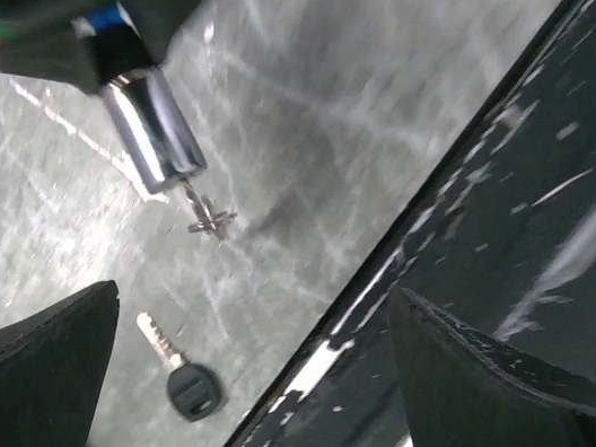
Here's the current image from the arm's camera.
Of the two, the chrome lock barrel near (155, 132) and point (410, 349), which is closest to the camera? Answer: point (410, 349)
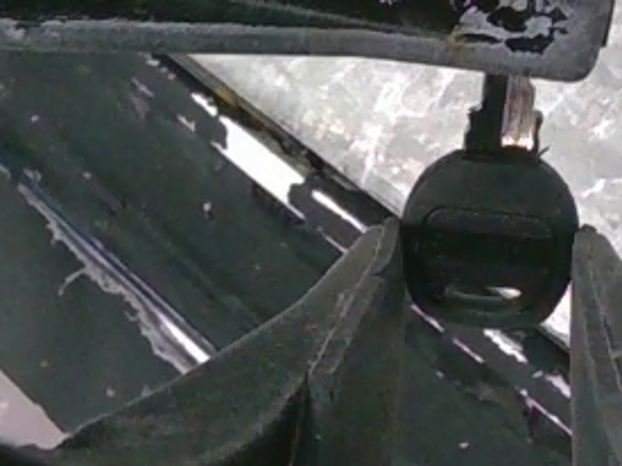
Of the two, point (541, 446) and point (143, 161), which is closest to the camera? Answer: point (541, 446)
